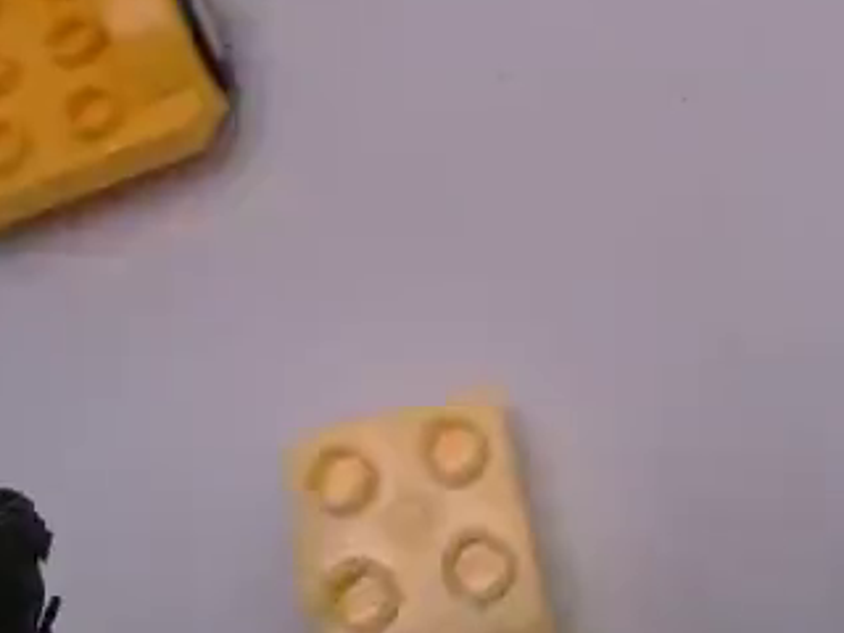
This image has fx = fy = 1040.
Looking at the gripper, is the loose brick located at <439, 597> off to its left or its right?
left
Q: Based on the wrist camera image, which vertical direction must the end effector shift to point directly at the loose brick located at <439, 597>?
down
